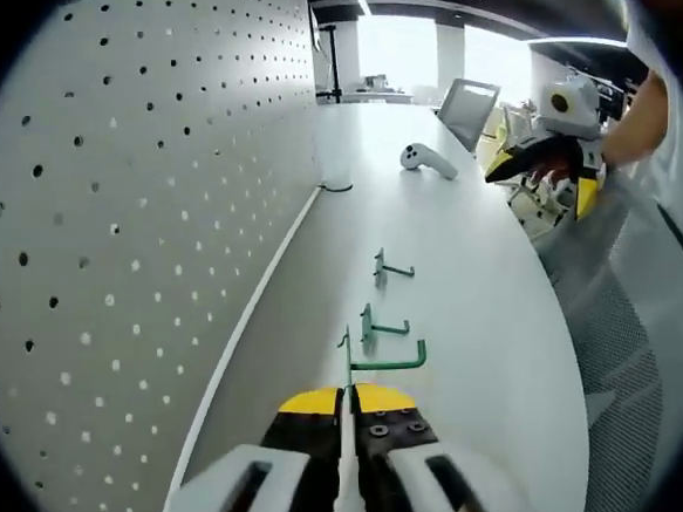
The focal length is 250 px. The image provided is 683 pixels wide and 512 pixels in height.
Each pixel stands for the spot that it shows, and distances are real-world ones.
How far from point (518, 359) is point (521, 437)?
7.7cm

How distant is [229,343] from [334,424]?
0.551 ft

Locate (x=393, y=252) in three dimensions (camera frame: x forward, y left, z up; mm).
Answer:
(295, -62, 5)

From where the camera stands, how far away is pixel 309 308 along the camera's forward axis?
0.782 ft

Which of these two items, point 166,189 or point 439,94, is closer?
point 166,189

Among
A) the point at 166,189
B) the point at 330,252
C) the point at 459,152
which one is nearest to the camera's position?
the point at 166,189

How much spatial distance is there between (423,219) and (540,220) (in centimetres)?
213.8

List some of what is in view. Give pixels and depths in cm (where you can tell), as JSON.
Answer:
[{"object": "green hook", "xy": [375, 366]}, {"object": "table", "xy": [469, 289], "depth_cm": 24.3}]

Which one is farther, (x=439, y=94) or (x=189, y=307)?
(x=439, y=94)

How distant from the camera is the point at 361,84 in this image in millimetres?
3217

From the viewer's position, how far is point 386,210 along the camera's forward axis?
1.219ft

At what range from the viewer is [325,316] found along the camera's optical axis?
230mm

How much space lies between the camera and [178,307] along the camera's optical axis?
14.0 cm

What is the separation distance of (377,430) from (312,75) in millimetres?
435

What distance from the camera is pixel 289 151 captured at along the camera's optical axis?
0.970ft

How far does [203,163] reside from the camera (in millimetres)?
150

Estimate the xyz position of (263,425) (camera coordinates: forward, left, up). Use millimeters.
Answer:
(151, 61, -130)

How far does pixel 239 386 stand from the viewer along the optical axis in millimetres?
177
